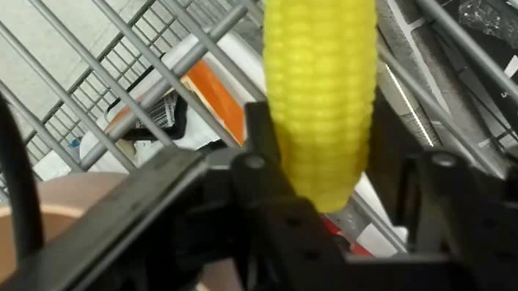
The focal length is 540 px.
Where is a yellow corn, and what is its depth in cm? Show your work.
Pixel: (320, 38)
Endpoints: (263, 56), (377, 49)
Apparent span = √((377 - 263)² + (56 - 49)²) = 114 px
Real span ≈ 3.2 cm
Distance from the camera = focal length · real span / apparent span = 540 · 3.2 / 114 = 15.2 cm
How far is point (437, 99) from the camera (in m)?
0.672
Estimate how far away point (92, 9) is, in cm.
100.2
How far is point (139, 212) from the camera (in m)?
0.105
